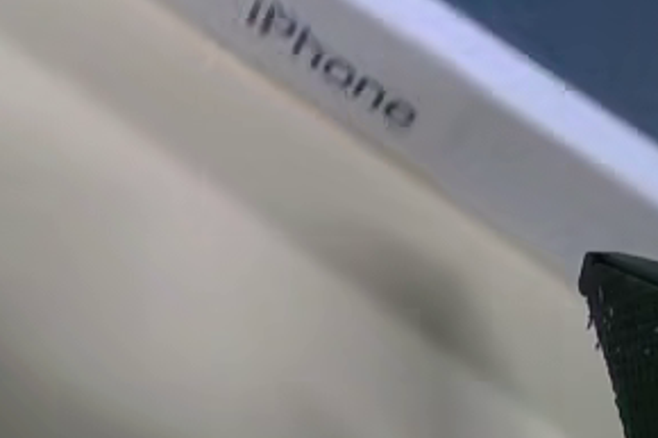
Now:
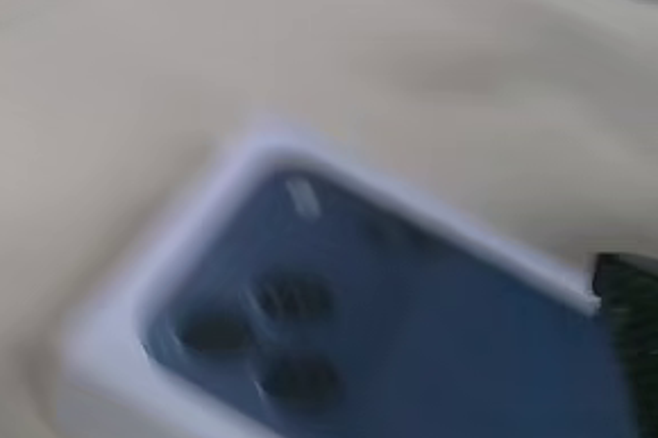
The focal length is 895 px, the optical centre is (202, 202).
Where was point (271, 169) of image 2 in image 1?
out of view
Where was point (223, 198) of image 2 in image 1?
out of view
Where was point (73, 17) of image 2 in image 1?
out of view
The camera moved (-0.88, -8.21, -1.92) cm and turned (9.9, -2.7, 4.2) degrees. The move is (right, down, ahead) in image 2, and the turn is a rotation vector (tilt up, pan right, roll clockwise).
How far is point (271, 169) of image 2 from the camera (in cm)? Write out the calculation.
Match in image 1: out of view, so can't triangulate
Depth ~ 20.5 cm
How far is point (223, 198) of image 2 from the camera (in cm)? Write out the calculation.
Match in image 1: out of view, so can't triangulate
Depth ~ 19.7 cm
